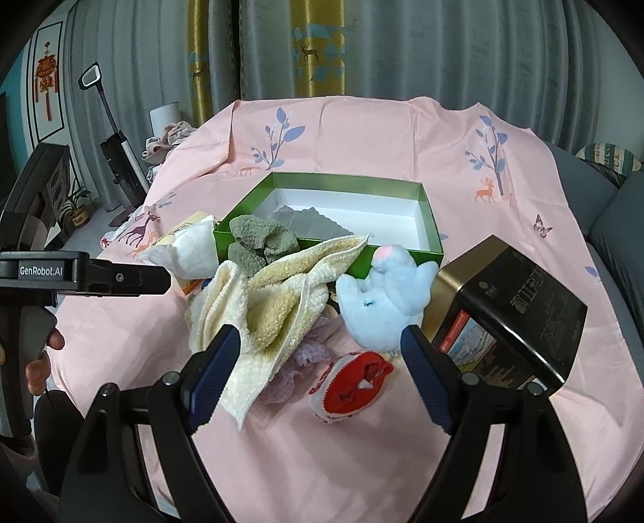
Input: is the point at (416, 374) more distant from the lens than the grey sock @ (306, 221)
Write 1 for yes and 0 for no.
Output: 0
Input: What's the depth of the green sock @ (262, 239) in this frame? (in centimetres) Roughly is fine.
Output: about 23 cm
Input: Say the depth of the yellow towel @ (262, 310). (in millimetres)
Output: about 190 mm
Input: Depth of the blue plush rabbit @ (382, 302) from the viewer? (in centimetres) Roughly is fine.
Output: about 20 cm
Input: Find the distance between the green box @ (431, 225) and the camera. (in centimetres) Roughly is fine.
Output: about 30 cm
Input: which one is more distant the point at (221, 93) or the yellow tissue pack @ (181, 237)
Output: the point at (221, 93)
